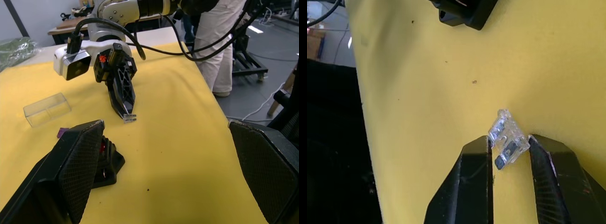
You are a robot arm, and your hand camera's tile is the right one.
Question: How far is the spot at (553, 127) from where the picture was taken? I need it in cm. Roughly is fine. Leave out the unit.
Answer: 9

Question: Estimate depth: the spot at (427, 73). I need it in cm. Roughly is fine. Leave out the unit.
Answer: 18

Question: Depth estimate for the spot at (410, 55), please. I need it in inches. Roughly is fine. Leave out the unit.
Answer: 8

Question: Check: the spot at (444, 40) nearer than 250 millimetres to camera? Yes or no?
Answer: Yes

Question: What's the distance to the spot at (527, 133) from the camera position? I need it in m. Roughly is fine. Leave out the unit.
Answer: 0.10

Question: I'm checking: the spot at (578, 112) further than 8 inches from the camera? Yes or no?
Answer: No

